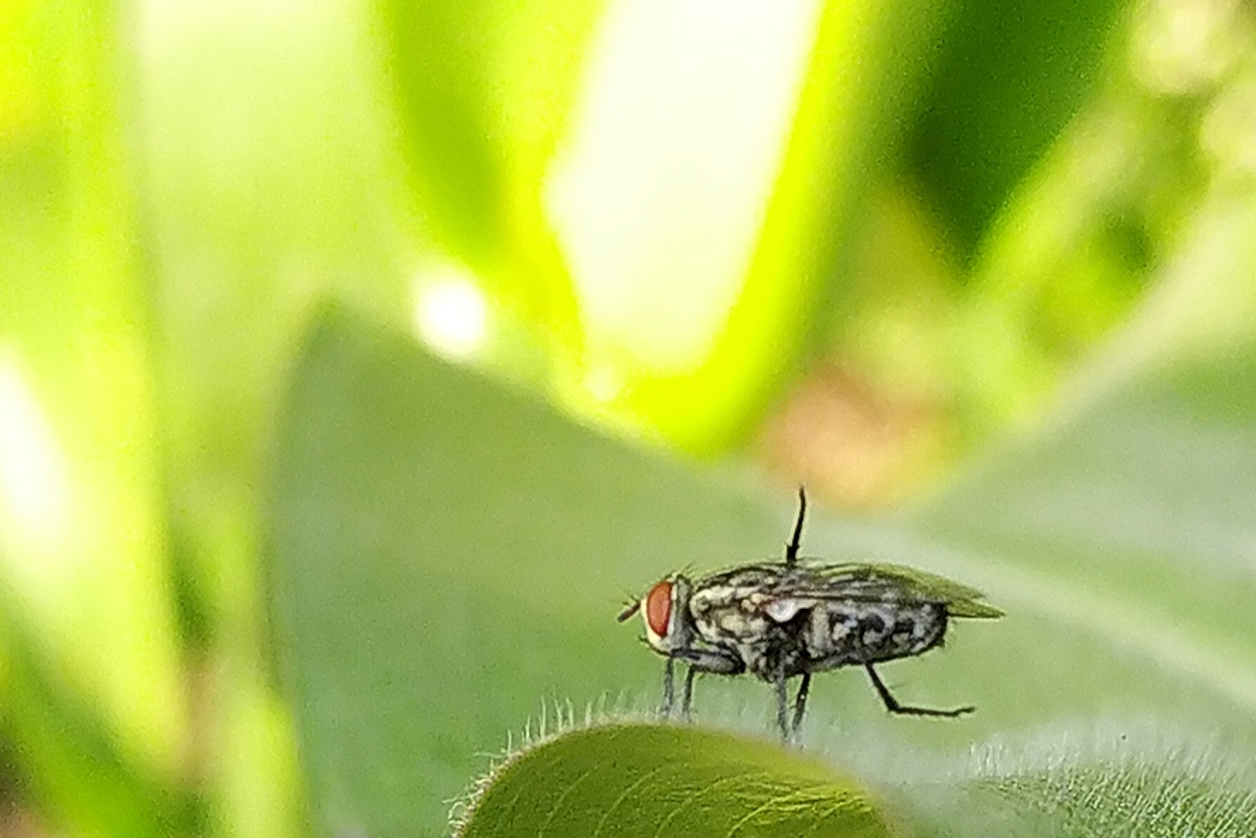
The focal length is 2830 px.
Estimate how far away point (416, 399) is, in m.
0.097
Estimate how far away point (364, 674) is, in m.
0.081
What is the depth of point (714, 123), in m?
0.102
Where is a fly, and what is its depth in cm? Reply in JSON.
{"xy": [799, 626], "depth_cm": 7.8}
